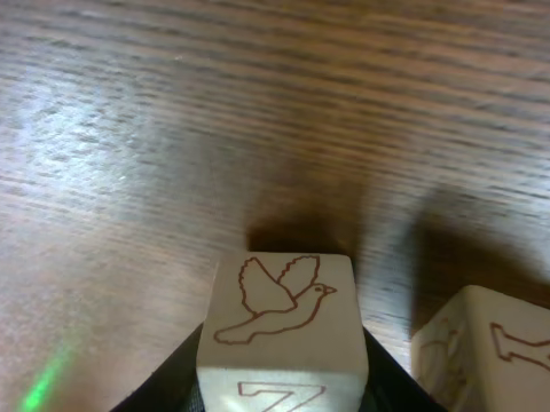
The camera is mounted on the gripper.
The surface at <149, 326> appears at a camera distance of 0.127 m.
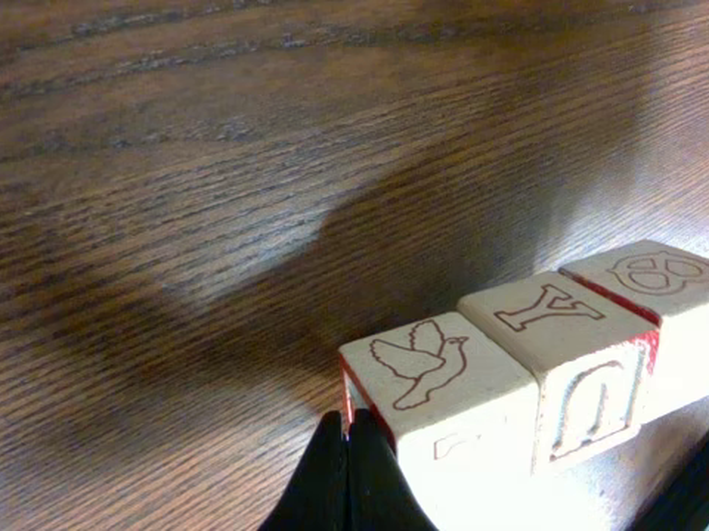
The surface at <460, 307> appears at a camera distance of 0.112 m.
